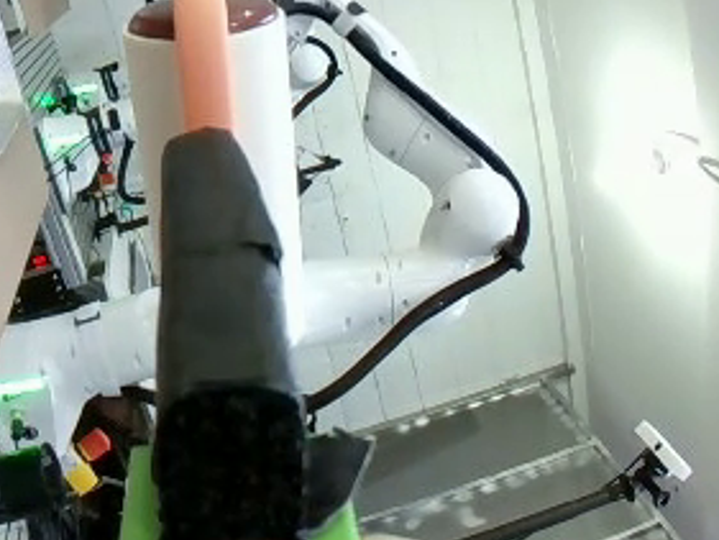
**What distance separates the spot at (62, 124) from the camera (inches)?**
89.9 in.

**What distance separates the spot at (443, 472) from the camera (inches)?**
176.6 in.

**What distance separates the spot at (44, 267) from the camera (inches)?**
90.0 in.

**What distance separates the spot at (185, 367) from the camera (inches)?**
4.3 in.

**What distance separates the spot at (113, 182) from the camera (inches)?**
103.0 in.

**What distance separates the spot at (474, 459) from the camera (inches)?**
180.2 in.

